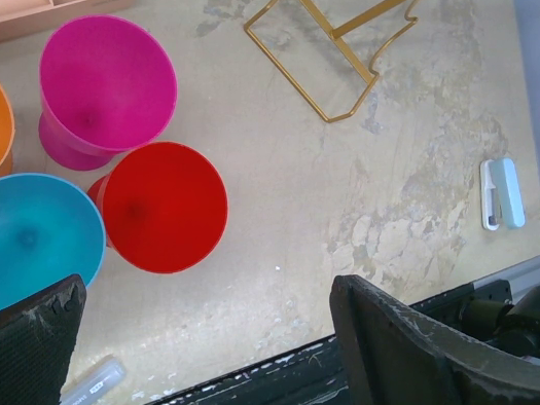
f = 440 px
Operator: If the camera pans steadily, which direction, left or right, keeps the red cup at 158,196 in view the longest?
Robot: Left
Operator: Is the gripper's horizontal pixel coordinate larger or smaller than the red cup at 158,196's, when x is measured from the right edge of the camera image?
Robot: Smaller
